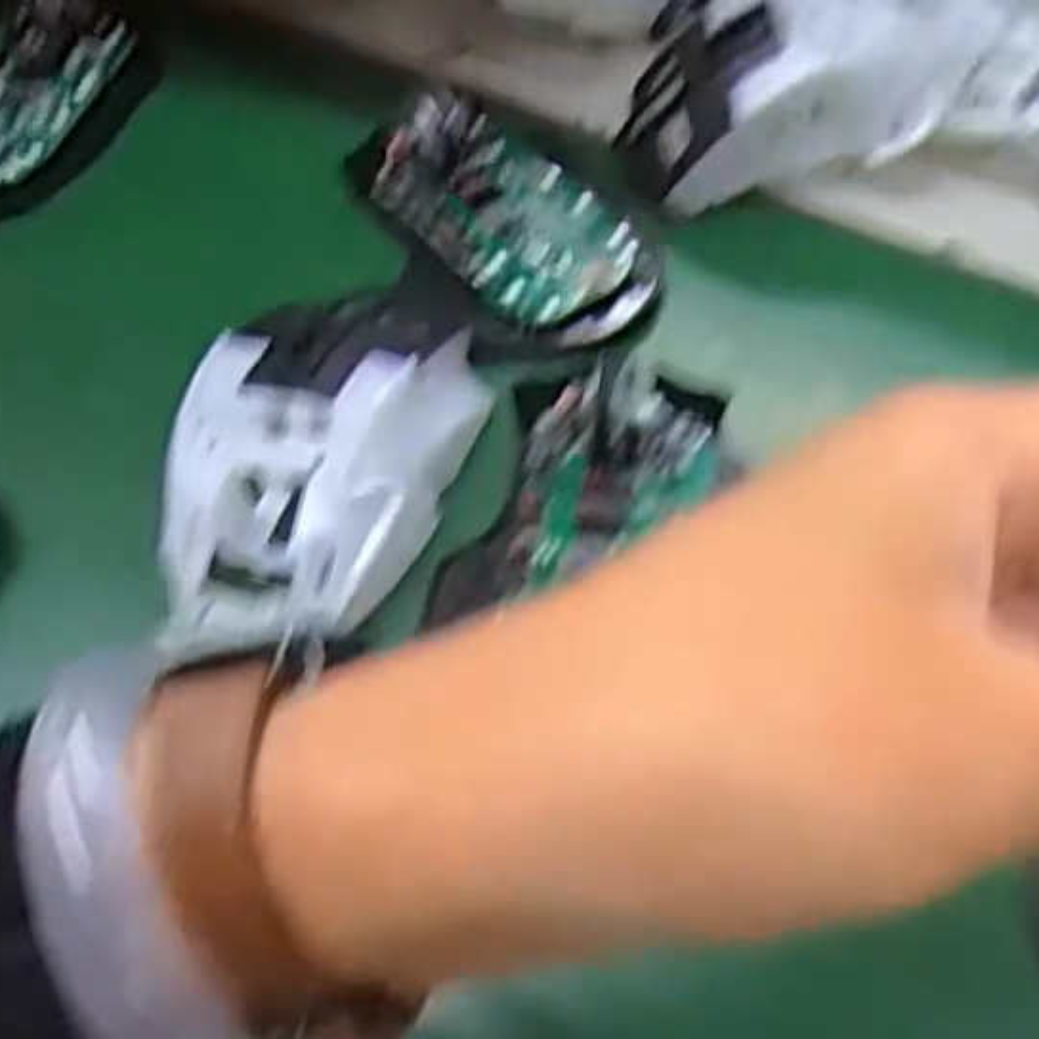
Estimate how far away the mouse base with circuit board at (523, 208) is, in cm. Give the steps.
Endpoints: (415, 96), (625, 348)
Real span ≈ 9.6 cm
Span in pixels = √((625 − 415)² + (348 − 96)²) = 328 px
Focal length ≈ 1230 px
Distance = focal length × real span / span in pixels = 1230 × 9.6 / 328 = 36.0 cm
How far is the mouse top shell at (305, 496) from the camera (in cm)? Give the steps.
Endpoints: (328, 301), (328, 637)
Real span ≈ 8.3 cm
Span in pixels = 637 − 301 = 336 px
Distance = focal length × real span / span in pixels = 1230 × 8.3 / 336 = 30.4 cm
